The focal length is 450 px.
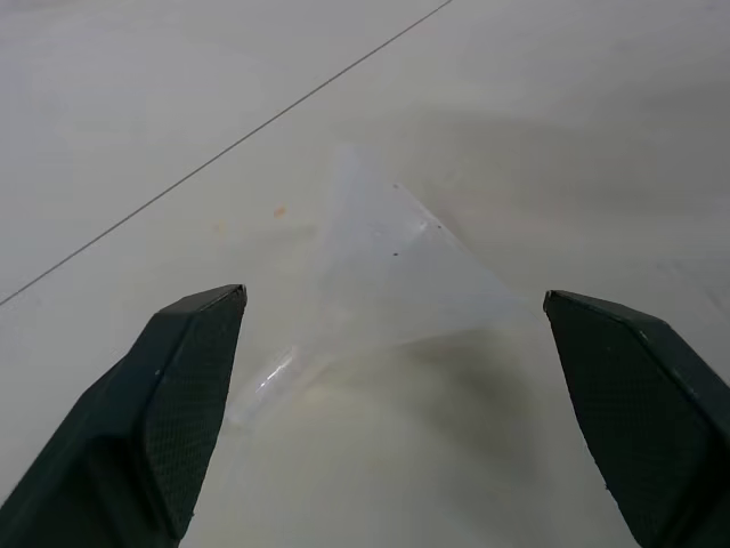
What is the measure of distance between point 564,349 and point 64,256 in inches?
6.87

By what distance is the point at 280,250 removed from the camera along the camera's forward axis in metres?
0.136

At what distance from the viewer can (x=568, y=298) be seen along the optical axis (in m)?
0.091

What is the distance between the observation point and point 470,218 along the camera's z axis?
124 millimetres

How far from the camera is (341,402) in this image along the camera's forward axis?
3.98 inches

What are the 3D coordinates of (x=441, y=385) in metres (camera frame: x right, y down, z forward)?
(0.017, 0.024, 0.099)

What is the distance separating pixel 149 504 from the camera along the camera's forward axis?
6.1 cm

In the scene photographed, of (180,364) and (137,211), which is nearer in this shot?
(180,364)

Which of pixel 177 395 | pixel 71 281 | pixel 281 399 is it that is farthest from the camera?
pixel 71 281

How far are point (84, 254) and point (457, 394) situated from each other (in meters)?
0.146

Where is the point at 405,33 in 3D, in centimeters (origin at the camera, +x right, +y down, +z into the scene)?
(1.8, -10.8, 19.9)

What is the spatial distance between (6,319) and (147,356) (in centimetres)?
13.4

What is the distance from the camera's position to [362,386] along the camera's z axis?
103mm

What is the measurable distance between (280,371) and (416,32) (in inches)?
6.52

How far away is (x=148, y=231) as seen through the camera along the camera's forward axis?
164 millimetres

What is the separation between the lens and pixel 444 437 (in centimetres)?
8.9

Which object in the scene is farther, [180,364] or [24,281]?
[24,281]

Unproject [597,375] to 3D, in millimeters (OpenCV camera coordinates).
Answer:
(42, 18, 80)

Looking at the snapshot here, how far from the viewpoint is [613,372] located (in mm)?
75

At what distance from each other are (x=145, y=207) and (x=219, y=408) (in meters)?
0.118

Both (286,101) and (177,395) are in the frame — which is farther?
(286,101)

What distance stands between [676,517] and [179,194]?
0.562 ft

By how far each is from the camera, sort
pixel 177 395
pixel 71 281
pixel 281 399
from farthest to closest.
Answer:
1. pixel 71 281
2. pixel 281 399
3. pixel 177 395
